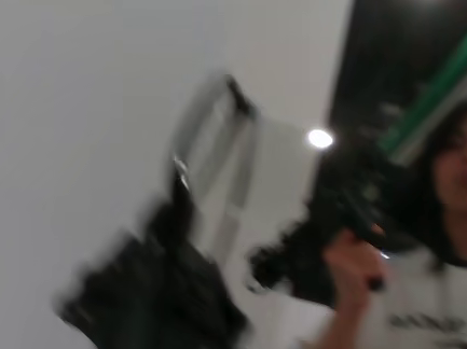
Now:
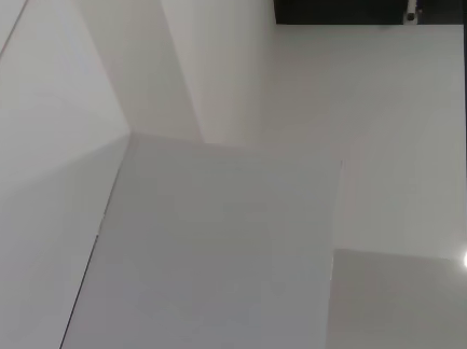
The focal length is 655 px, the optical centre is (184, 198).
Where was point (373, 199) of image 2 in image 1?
[250, 57]
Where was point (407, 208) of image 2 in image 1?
[280, 72]
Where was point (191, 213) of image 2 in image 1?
[69, 25]
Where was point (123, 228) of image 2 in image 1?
out of view
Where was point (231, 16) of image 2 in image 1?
out of view
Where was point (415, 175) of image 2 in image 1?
[295, 40]
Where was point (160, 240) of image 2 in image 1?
[29, 49]
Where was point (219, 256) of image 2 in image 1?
[95, 79]
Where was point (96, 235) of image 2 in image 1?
out of view
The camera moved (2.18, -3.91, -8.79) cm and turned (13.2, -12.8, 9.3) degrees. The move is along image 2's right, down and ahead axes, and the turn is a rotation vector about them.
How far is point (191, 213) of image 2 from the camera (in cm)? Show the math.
Match in image 1: (69, 25)
Lens distortion: small
Corrected for the turn = (69, 25) rotated by (-13.2, 12.8, -9.3) degrees = (205, 189)
Shift in y = 189 - 213 = -24 px
Pixels from centre = 189 - 198 = -9 px
Depth = (focal length * move down - pixels from centre * move ahead) / shift = (655 * (-3.91) - (-9) * (-8.79)) / (-24) = (-2561.05 - 79.11) / (-24) = -2640.16 / (-24) = 110.0 cm
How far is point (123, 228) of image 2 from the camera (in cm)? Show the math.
Match in image 1: out of view, so can't triangulate
Depth by eye ≈ 108.4 cm
